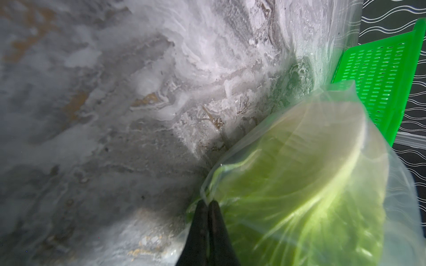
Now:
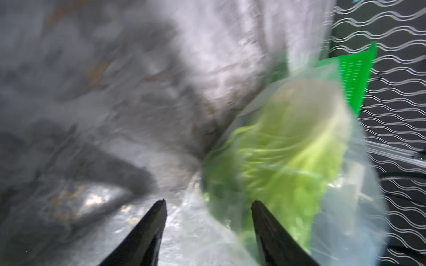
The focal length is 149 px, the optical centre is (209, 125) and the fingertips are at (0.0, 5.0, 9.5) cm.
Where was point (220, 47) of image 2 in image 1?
[225, 52]
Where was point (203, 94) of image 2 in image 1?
[207, 108]
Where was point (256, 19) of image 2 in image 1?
[268, 12]
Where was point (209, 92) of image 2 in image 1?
[213, 104]
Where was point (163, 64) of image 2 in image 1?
[155, 83]
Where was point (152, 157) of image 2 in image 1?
[152, 184]
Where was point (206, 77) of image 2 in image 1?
[209, 89]
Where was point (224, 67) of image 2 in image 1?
[230, 74]
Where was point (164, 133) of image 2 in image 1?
[163, 157]
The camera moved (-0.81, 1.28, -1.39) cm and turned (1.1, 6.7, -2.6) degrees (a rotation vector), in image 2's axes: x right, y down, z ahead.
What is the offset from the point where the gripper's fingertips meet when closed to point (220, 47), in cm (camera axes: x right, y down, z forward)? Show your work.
In image 1: (225, 52)
Lens distortion: small
Without the rotation = (225, 52) rotated by (-1.1, -6.7, 2.6) degrees = (211, 56)
Shift in x = 211 − 220 = -9 px, too small to triangulate
Depth by eye ≈ 11.4 cm
Right of the camera ≈ 0.8 cm
Down from the camera ≈ -5.6 cm
Offset = (right, down, depth) − fingertips = (0.8, -5.6, 11.4) − (0.0, 5.0, 9.5) = (0.8, -10.6, 1.9) cm
Between the fingers? no
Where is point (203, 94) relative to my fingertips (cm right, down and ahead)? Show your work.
In image 1: (207, 108)
Lens distortion: small
Without the rotation = (207, 108) rotated by (-1.1, -6.7, 2.6) degrees = (190, 110)
Shift in y = 110 − 94 = 16 px
Pixels from centre = 110 − 125 = -15 px
Depth = (focal length × move down − pixels from centre × move ahead) / shift = (149 × 1.28 − (-15) × (-1.39)) / 16 = (190.72 − 20.85) / 16 = 169.87 / 16 = 10.6 cm
Right of the camera = (x − centre x) × depth / focal length = (203 − 209) × 10.6 / 149 = -0.4 cm
Down from the camera = (y − centre y) × depth / focal length = (94 − 125) × 10.6 / 149 = -2.2 cm
Offset = (right, down, depth) − fingertips = (-0.4, -2.2, 10.6) − (0.0, 5.0, 9.5) = (-0.4, -7.2, 1.1) cm
Between the fingers? no
